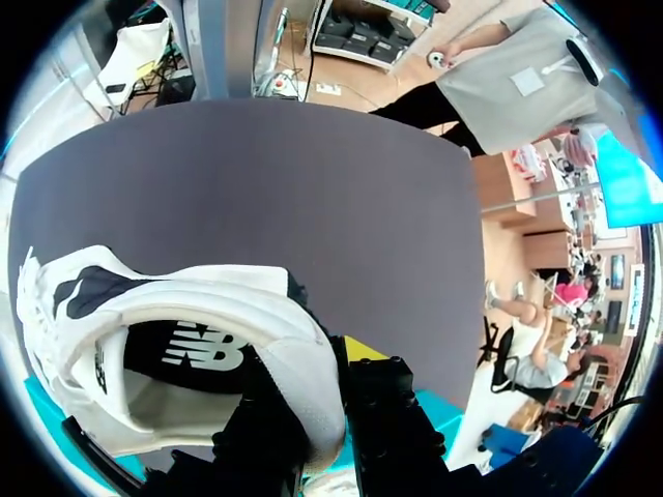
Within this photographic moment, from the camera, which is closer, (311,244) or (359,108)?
(311,244)

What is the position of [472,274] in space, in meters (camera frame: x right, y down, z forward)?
(0.379, 0.056, 0.490)

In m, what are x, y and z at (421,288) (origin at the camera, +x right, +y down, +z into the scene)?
(0.192, 0.073, 0.430)

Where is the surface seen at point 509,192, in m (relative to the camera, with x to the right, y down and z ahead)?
(1.354, -0.465, 1.195)

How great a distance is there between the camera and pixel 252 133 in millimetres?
344

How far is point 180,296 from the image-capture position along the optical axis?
0.069m

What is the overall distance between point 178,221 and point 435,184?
1.781 ft

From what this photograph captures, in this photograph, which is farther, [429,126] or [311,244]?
[429,126]

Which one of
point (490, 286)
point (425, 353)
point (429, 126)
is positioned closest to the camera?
point (425, 353)

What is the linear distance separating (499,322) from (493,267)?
1.980 feet

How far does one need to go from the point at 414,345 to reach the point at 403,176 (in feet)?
1.200

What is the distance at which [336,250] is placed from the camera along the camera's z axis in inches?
14.89

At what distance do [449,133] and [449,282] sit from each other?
0.648m

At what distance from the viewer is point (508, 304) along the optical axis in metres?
1.338

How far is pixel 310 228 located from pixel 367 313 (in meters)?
0.184

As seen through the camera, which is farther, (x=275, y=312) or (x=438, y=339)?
(x=438, y=339)

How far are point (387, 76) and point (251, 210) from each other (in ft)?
6.517

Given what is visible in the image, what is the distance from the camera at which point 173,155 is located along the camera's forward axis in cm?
29.6

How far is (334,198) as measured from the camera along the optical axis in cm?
38.3

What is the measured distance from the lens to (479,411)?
5.223 ft

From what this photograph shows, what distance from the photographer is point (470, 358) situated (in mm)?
482

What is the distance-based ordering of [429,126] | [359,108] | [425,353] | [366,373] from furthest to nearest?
[359,108]
[429,126]
[425,353]
[366,373]

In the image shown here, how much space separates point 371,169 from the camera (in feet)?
1.350
